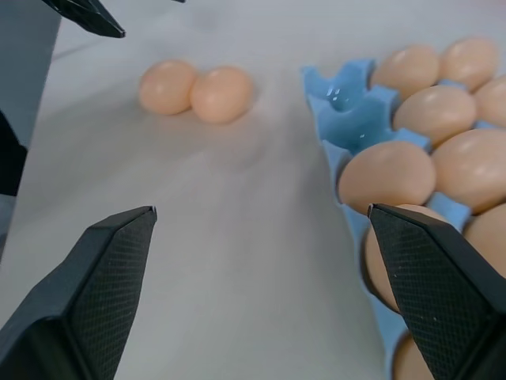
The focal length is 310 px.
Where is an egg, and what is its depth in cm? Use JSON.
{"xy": [392, 173], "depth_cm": 15.6}
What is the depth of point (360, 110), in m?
0.213
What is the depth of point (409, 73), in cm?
21.2
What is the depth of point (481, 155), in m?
0.157
